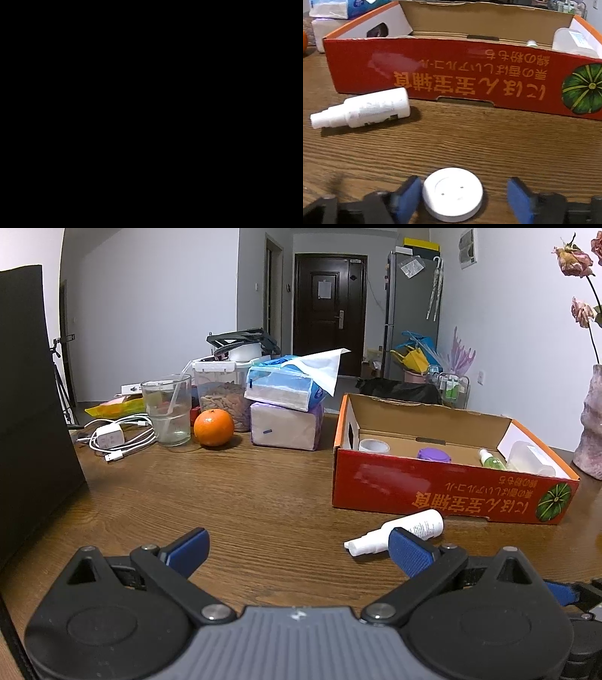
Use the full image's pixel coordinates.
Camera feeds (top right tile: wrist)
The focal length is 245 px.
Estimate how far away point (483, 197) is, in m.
0.165
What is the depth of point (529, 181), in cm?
17.9
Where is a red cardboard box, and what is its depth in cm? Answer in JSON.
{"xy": [474, 84], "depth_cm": 23.9}
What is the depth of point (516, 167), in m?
0.190
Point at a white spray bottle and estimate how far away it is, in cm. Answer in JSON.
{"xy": [363, 111], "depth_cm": 20.8}
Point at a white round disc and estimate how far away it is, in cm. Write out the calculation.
Position in the image: (453, 194)
Opposite edges: (423, 201), (483, 188)
Apparent size = sqrt((483 - 423)^2 + (201 - 188)^2) = 61 px
Physical size ≈ 3.8 cm
Depth = focal length * physical size / apparent size = 245 * 3.8 / 61 = 15.3 cm
